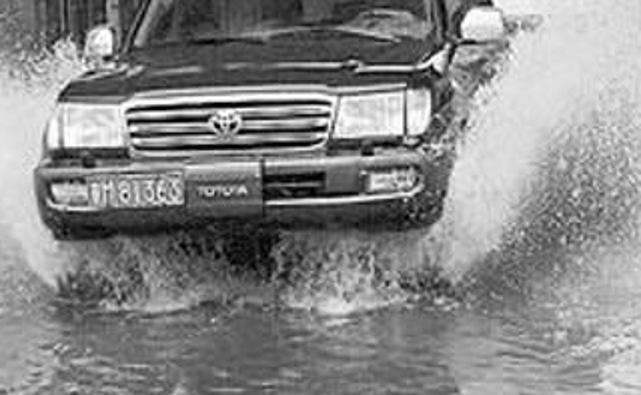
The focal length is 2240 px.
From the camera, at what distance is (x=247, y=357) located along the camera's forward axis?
8.89 meters

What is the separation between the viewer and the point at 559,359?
8.50 metres

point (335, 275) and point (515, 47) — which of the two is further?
point (515, 47)

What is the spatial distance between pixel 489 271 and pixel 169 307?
1626mm

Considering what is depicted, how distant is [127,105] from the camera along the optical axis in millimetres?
10211

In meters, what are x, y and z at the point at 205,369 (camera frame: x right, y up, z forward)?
(-0.44, -0.66, 8.66)

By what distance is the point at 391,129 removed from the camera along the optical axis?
9.96 m

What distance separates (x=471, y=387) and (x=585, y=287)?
2.44 m

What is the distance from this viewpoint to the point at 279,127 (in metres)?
10.0

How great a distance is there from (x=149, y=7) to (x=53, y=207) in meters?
1.83

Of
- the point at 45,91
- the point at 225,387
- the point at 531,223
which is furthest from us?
the point at 45,91

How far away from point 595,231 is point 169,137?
3016 mm

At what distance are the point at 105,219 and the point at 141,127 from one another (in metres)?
0.46

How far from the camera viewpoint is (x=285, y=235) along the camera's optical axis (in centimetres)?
1022

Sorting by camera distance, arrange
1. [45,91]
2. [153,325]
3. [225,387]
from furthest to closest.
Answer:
1. [45,91]
2. [153,325]
3. [225,387]

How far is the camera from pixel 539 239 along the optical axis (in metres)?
11.9

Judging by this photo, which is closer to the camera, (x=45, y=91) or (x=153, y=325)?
(x=153, y=325)

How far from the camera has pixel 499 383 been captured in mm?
8065

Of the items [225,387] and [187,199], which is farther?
[187,199]

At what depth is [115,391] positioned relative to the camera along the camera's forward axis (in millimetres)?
8275

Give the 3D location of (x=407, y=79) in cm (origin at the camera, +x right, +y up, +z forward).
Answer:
(39, 53, 1010)

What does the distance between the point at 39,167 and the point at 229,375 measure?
224 centimetres

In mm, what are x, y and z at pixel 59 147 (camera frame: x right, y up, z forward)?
(-1194, 229, 10297)
